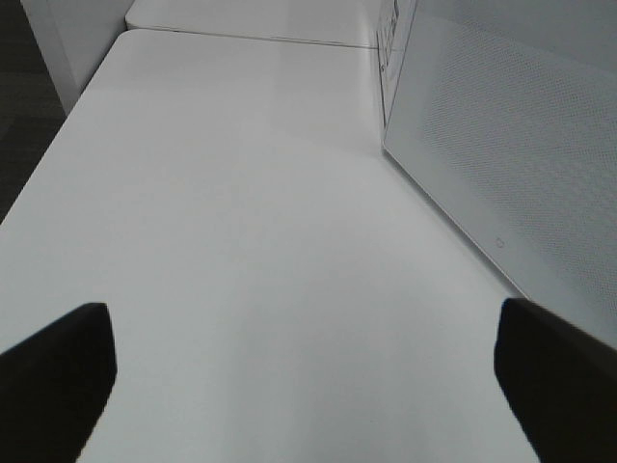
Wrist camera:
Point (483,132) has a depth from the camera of 41.5 centimetres.
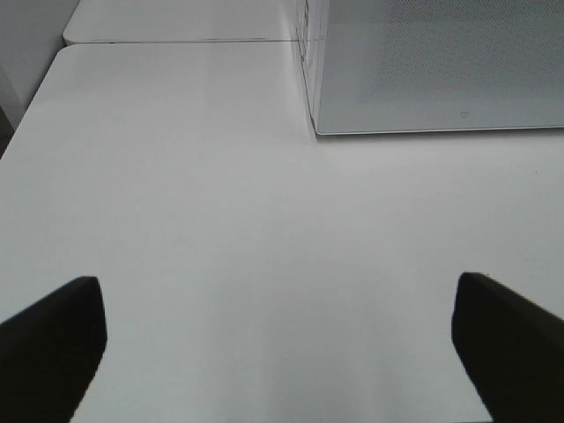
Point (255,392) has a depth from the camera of 33.0 centimetres.
